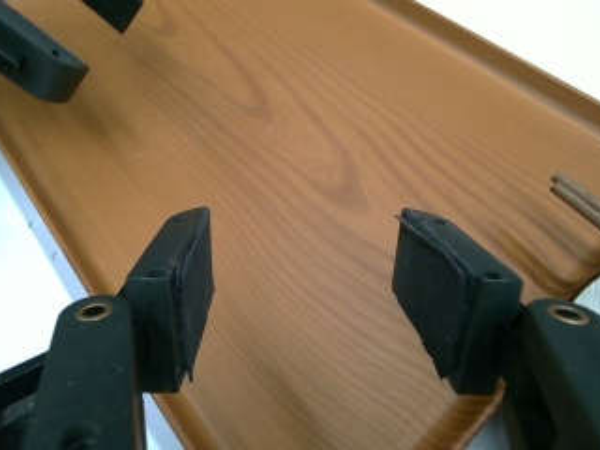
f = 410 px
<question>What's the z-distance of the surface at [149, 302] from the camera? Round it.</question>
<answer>3 in</answer>
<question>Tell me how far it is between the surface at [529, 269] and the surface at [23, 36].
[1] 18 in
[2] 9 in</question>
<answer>[2]</answer>
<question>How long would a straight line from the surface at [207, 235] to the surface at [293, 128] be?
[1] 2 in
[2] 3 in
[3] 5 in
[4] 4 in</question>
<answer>[3]</answer>
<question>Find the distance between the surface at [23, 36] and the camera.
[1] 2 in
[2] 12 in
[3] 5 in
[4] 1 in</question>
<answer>[3]</answer>
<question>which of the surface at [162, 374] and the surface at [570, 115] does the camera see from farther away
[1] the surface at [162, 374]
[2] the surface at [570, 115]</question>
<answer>[2]</answer>
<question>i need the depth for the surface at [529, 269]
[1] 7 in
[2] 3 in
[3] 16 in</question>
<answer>[1]</answer>
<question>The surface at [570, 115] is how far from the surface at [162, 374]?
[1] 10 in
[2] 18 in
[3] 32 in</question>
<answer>[1]</answer>
